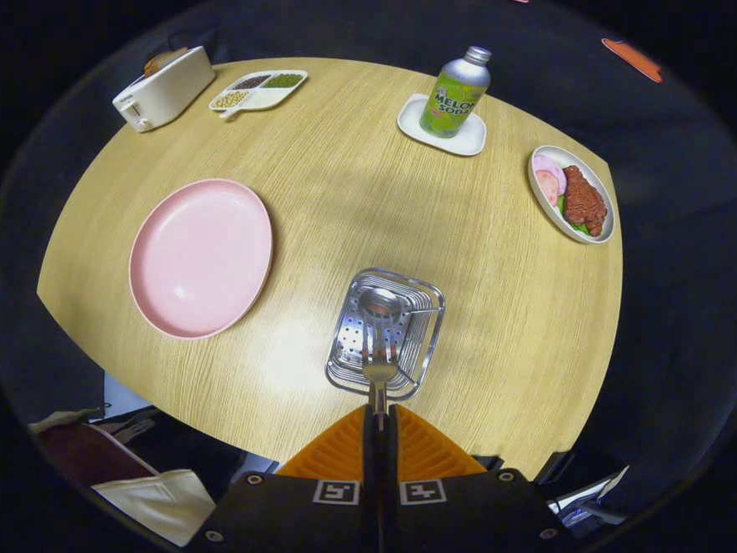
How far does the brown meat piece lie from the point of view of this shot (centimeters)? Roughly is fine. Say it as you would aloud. thirty-one centimetres
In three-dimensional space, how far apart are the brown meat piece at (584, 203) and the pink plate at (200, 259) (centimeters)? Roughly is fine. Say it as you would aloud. fifty-four centimetres
